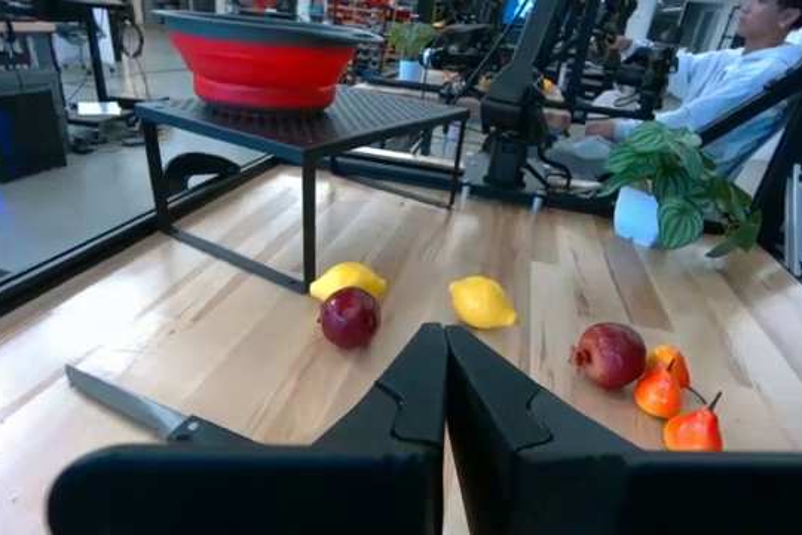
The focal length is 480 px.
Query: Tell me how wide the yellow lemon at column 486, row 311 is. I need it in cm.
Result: 5.0 centimetres wide.
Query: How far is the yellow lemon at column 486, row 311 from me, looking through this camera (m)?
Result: Depth: 0.411 metres.
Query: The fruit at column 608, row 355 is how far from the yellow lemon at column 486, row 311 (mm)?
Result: 102 millimetres or so.
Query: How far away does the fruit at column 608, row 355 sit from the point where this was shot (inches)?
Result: 14.0 inches or so.
